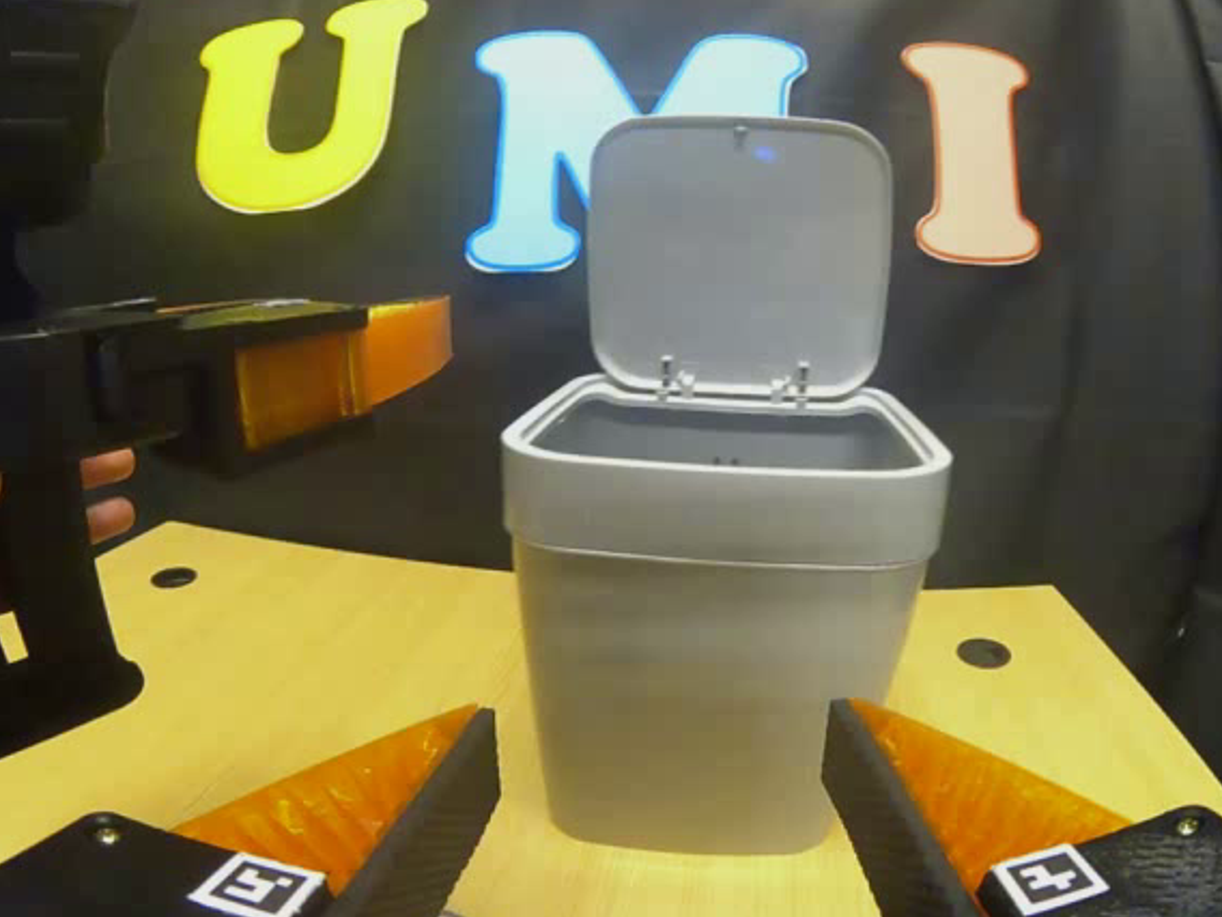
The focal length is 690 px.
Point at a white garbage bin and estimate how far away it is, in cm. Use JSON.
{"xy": [726, 483], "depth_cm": 26.0}
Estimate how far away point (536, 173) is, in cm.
63.5
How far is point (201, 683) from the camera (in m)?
0.424
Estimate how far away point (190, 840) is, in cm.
6.4
